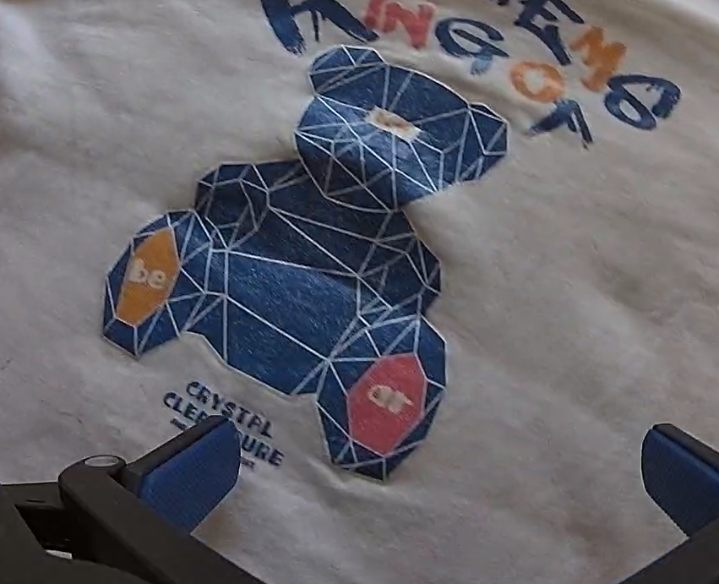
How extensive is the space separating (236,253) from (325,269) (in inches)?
1.06

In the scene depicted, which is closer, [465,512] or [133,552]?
[133,552]

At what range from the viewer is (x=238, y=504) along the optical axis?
16.0cm

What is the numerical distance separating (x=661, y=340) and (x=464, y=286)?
5.8 centimetres

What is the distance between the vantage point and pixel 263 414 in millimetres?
166

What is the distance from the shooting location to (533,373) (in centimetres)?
16.2

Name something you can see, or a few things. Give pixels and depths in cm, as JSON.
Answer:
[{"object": "white long-sleeved shirt", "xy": [634, 224], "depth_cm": 16.9}]

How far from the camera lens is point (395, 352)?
167mm

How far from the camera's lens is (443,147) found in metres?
0.183

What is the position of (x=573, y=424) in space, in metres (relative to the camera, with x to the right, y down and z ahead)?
(0.056, 0.036, 0.158)

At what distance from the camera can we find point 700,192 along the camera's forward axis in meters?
0.169

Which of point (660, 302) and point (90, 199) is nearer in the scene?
point (660, 302)

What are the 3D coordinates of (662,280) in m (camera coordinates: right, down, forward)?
(0.086, -0.003, 0.164)

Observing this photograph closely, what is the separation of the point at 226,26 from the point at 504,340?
14.3cm

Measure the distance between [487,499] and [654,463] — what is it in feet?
0.163

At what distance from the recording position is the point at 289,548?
0.510ft

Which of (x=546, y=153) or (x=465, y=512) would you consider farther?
(x=546, y=153)

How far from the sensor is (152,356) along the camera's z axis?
173 millimetres
